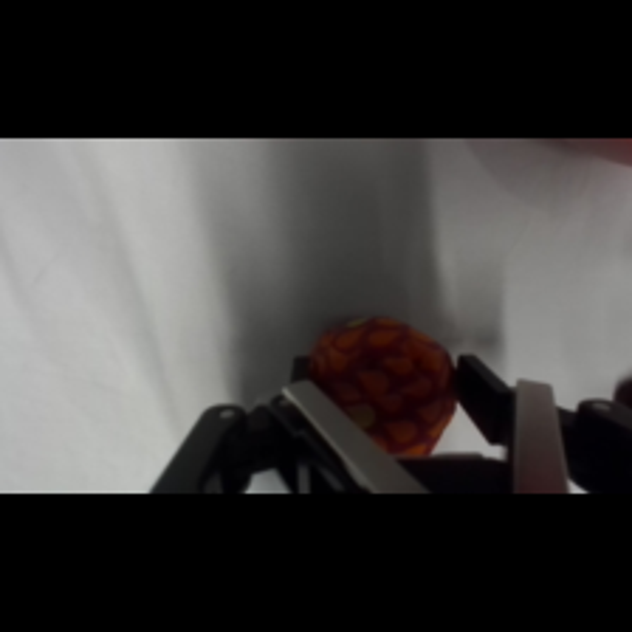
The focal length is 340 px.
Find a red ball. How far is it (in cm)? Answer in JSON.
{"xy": [385, 385], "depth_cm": 13.3}
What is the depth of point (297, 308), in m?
0.173
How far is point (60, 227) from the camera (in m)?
0.162
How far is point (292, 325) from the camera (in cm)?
17.6
